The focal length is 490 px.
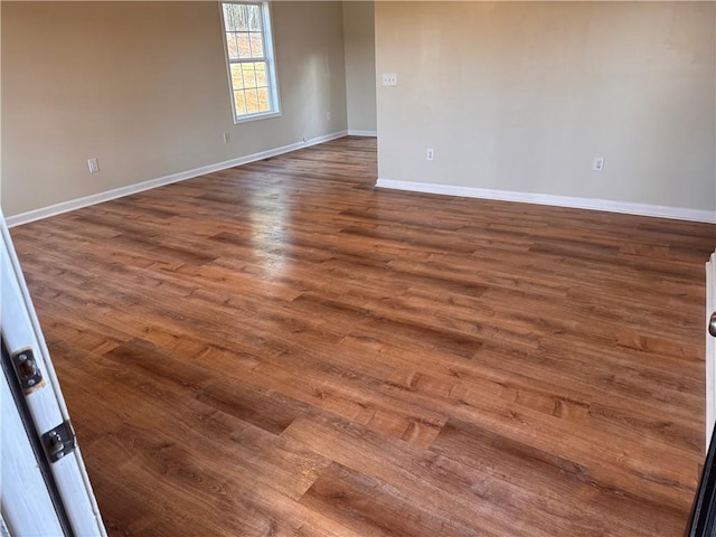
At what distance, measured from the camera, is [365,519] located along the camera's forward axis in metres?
1.53

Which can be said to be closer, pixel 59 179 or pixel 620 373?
pixel 620 373

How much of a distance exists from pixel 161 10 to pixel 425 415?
17.6 ft

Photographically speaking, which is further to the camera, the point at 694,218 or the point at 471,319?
the point at 694,218

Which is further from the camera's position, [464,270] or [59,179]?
[59,179]

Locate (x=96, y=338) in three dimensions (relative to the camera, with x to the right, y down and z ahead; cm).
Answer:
(-136, 37, 258)

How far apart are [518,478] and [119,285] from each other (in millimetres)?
2648

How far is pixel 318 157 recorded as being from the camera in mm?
7090

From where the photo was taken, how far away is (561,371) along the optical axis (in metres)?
2.19

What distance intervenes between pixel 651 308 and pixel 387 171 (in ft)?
10.4

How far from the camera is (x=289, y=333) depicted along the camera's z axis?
8.39ft

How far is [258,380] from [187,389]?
0.31 metres

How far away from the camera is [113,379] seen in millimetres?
2234

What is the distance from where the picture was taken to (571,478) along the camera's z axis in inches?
64.9

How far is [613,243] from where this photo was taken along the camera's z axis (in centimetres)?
359

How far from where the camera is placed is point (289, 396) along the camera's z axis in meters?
2.08

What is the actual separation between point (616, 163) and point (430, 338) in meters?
2.73

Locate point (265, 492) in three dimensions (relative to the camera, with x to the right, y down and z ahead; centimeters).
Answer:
(-30, 74, 163)

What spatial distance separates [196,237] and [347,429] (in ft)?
8.56

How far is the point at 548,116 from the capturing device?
4.27m

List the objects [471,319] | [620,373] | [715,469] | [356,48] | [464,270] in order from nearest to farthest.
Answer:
[715,469] < [620,373] < [471,319] < [464,270] < [356,48]

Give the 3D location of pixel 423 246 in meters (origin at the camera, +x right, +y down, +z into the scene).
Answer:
(0.49, -0.16, 3.66)

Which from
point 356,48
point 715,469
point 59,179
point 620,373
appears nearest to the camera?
point 715,469
